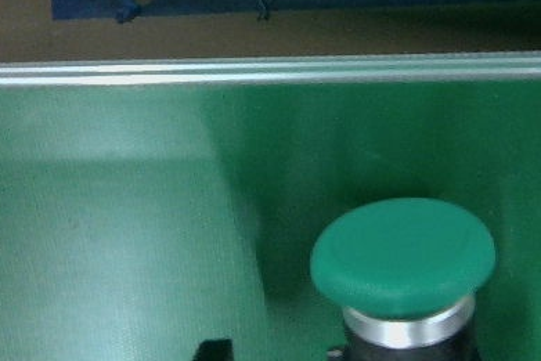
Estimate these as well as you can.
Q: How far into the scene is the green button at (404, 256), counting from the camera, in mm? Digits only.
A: 137
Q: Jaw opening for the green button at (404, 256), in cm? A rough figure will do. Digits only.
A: 4
